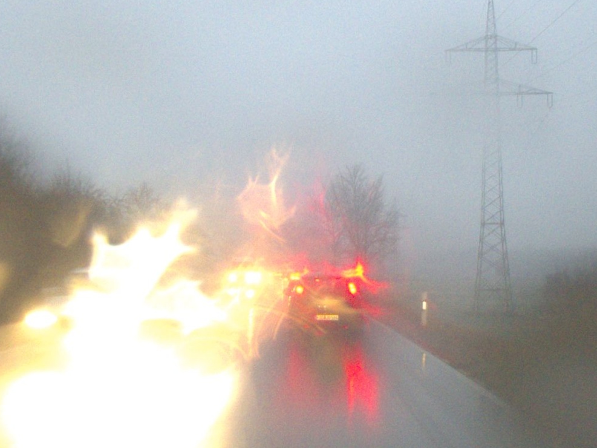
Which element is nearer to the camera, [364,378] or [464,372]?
[464,372]

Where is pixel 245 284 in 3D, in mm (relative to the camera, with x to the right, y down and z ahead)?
(-4118, 4571, 77189)

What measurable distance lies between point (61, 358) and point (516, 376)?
25.0ft

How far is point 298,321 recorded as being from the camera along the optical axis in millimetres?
20402

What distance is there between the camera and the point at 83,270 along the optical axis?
16594 mm

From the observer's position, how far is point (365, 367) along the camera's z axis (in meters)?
20.3

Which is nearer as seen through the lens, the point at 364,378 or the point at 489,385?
the point at 489,385

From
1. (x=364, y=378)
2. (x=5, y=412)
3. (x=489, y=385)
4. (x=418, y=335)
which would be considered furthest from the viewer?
(x=418, y=335)

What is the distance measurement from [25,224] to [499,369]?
84.8 feet

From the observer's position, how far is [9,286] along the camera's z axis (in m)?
35.9

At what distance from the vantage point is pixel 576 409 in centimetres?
1061

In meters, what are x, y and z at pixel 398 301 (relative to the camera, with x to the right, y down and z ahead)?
(2.56, 1.88, 24.80)

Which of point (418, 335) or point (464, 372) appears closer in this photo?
point (464, 372)

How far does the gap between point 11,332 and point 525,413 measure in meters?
15.2

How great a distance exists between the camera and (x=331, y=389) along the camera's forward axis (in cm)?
2029

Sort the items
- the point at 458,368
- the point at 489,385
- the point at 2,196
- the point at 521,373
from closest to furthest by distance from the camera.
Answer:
the point at 489,385
the point at 521,373
the point at 458,368
the point at 2,196

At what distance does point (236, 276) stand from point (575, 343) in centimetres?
5809

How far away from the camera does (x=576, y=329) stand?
66.6 feet

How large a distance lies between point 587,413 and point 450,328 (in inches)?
562

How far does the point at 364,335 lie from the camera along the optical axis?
20.2m

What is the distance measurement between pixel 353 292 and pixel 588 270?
5.06 m

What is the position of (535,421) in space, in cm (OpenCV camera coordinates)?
(243, 194, 990)

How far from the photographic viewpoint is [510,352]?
1697 cm
